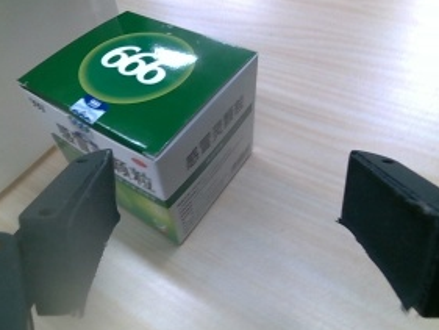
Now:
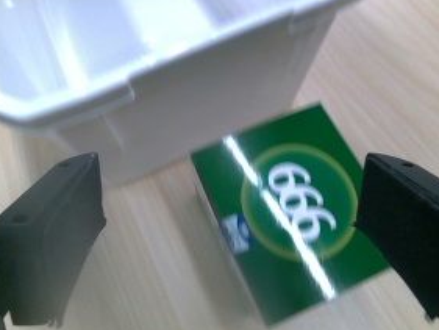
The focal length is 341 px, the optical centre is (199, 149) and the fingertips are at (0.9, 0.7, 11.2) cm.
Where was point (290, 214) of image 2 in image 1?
[132, 74]
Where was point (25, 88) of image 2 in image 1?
out of view
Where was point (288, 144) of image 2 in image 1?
[112, 38]
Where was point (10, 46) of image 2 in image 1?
out of view
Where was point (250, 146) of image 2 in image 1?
[76, 51]
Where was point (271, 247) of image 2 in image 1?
[125, 102]
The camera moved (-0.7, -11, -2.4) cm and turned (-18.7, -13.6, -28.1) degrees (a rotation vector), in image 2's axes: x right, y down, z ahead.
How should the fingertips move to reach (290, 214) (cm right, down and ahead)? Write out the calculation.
Match in image 1: (132, 74)
Lens distortion: small
With the camera's turn undone = (132, 74) rotated by (18.7, 13.6, 28.1) degrees = (287, -58)
Disparity in y = -58 - 214 = -272 px
Pixels from centre = -58 - 149 = -207 px
Depth = (focal length * move down - pixels from centre * move ahead) / disparity = (341 * (-11) - (-207) * (-2.4)) / (-272) = (-3751 - 496.8) / (-272) = -4247.8 / (-272) = 15.6 cm
Right of the camera = (x - centre x) * depth / focal length = (290 - 199) * 15.6 / 341 = 4.2 cm
Down from the camera = (y - centre y) * depth / focal length = (214 - 149) * 15.6 / 341 = 3.0 cm
Offset = (right, down, depth) - fingertips = (4.2, 3.0, 15.6) - (0.9, 0.7, 11.2) = (3.3, 2.3, 4.4) cm
Would closing now pinch that exact spot? no
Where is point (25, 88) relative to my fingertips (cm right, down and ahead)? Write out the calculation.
Match in image 1: out of view, so can't triangulate
Depth ≈ 16.5 cm
Right of the camera = (x - centre x) * depth / focal length = (25 - 199) * 16.5 / 341 = -8.4 cm
Down from the camera = (y - centre y) * depth / focal length = (88 - 149) * 16.5 / 341 = -3.0 cm
Offset = (right, down, depth) - fingertips = (-8.4, -3.0, 16.5) - (0.9, 0.7, 11.2) = (-9.3, -3.7, 5.3) cm
Would closing now pinch that exact spot? no
